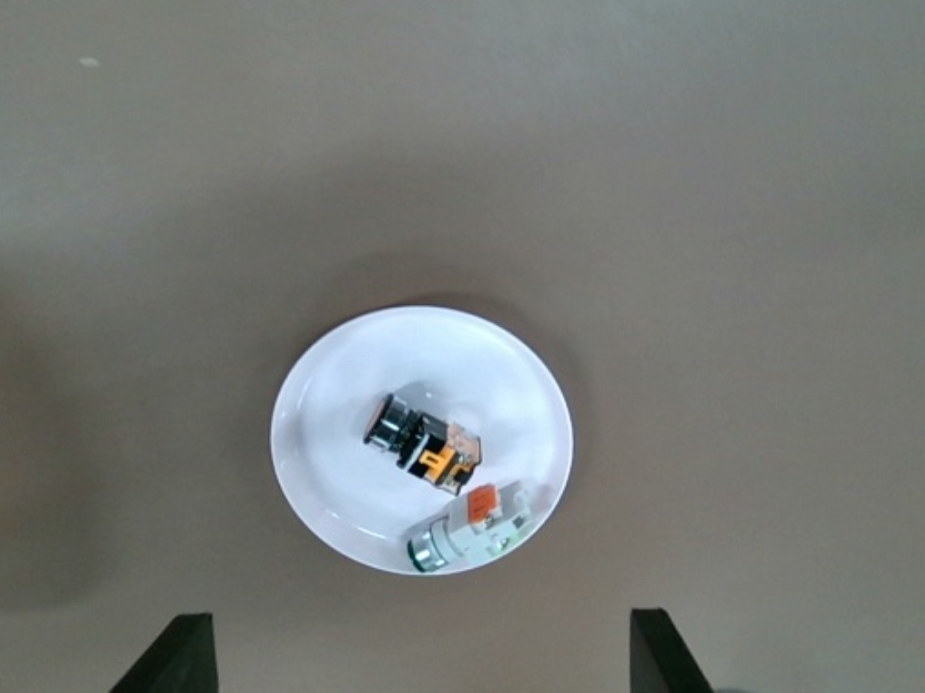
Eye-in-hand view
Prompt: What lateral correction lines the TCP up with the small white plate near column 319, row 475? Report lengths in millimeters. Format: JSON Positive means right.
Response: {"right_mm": -82}

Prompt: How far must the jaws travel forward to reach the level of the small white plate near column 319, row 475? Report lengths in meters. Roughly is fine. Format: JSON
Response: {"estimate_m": 0.29}

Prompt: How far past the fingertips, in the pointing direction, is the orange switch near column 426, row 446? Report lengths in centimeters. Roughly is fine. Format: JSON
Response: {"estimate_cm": 25}

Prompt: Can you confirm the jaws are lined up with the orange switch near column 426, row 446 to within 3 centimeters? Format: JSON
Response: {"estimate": true}

